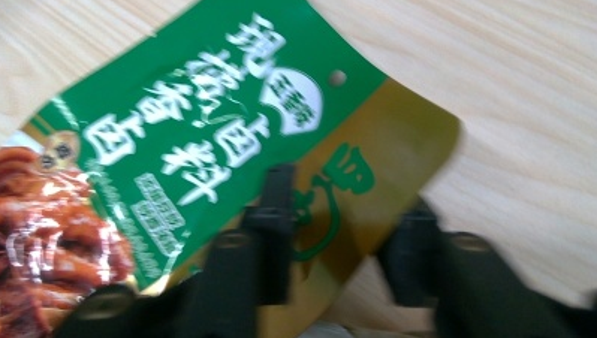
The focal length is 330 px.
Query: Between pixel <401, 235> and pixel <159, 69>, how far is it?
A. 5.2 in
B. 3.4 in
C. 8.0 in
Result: A. 5.2 in
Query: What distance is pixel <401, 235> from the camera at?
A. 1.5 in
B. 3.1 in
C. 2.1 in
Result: B. 3.1 in
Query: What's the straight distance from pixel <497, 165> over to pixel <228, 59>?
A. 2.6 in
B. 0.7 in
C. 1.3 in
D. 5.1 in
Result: D. 5.1 in
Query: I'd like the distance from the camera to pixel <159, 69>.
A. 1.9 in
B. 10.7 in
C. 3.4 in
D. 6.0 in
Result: D. 6.0 in
